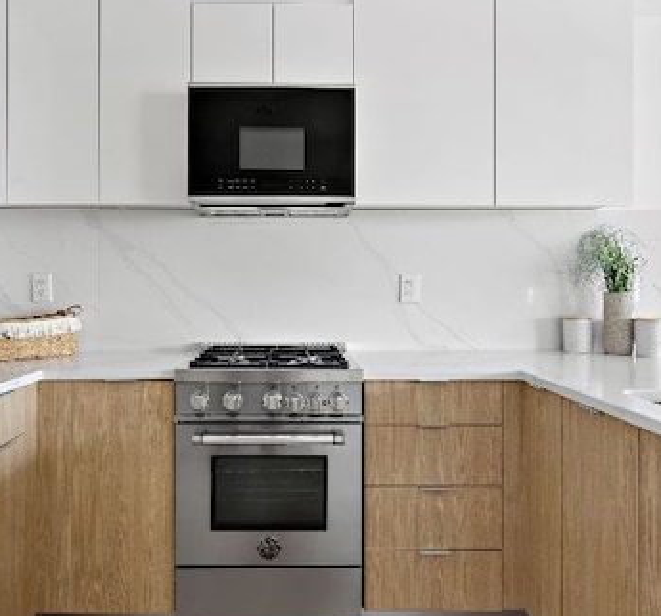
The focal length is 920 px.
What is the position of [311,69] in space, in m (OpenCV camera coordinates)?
(-0.07, -0.86, 3.31)

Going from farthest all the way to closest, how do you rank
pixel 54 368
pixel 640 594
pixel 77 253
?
1. pixel 77 253
2. pixel 54 368
3. pixel 640 594

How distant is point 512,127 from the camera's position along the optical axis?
11.0 feet

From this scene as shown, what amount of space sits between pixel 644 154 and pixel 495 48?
0.85 meters

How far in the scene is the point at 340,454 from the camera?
9.75ft

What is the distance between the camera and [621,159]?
3.38 metres

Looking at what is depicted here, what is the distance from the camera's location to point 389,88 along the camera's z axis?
10.9ft

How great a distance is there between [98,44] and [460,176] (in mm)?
1389

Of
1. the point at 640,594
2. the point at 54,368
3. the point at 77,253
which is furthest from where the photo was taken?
the point at 77,253

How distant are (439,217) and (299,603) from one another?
156cm

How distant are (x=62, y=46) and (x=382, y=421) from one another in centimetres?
174

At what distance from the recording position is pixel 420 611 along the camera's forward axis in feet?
9.91

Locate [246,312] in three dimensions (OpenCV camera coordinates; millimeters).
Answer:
(-331, 18, 3583)

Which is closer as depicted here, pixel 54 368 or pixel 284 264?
pixel 54 368

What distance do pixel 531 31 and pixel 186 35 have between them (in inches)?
49.1

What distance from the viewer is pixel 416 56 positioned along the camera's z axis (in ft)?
10.9

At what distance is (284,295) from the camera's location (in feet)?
11.8

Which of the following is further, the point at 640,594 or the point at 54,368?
the point at 54,368

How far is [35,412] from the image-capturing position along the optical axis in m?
2.86

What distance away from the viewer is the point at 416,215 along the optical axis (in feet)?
11.9

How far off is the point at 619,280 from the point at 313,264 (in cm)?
117

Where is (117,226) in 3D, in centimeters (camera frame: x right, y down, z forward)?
(-83, -32, 354)

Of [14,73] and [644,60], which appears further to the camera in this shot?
[644,60]
